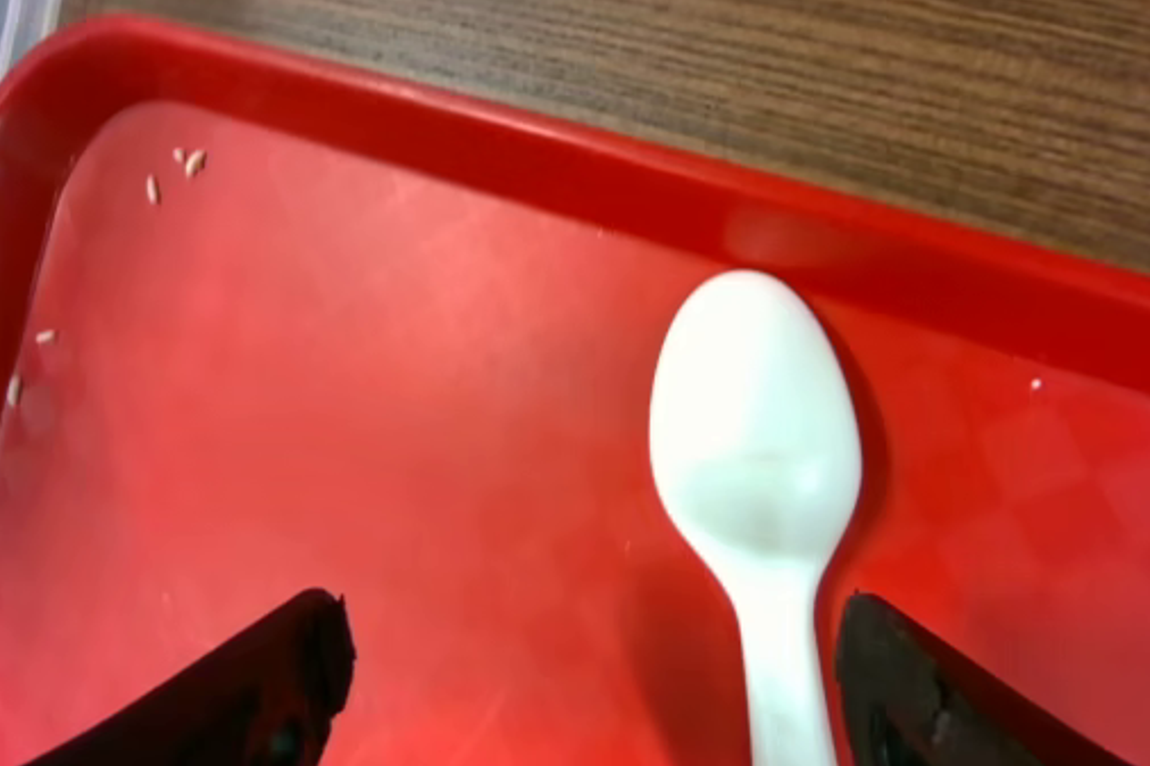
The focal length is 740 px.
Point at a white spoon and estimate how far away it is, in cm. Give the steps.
Pixel: (755, 428)
Edges: (671, 519), (848, 519)
Size in pixels = 848 - 671 = 177 px
Actual size ≈ 2.9 cm
Distance from the camera = focal length * actual size / size in pixels = 740 * 2.9 / 177 = 12.1 cm
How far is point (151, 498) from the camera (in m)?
0.174
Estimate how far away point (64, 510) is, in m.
0.183
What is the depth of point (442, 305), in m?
0.149
